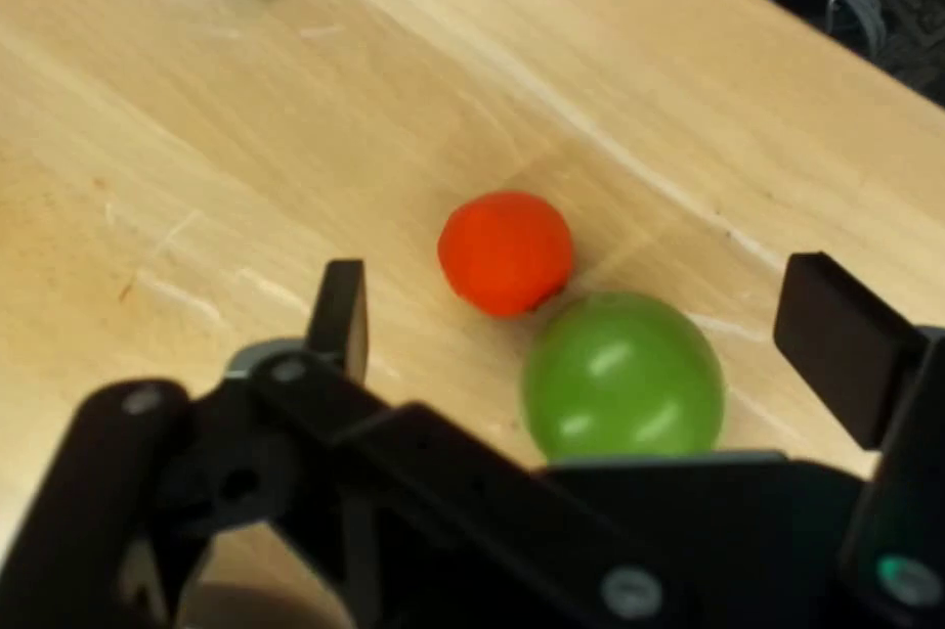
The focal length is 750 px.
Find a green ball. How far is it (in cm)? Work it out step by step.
Location: (621, 369)
Endpoints: (523, 379), (719, 370)
Apparent span = √((719 − 523)² + (379 − 370)²) = 196 px
Real span ≈ 6.0 cm
Distance from the camera = focal length × real span / apparent span = 750 × 6.0 / 196 = 23.0 cm
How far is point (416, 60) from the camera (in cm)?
28.2
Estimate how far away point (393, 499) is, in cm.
8.5
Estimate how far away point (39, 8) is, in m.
0.306
